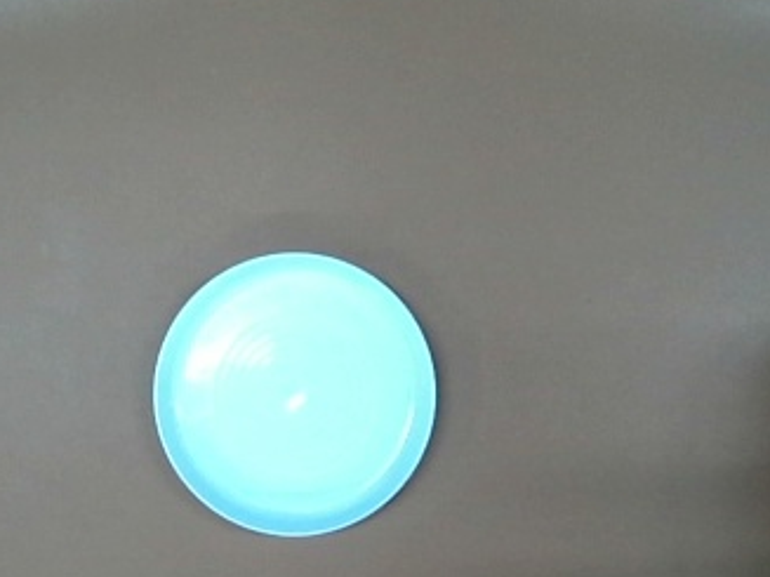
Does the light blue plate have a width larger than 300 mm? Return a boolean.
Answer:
false
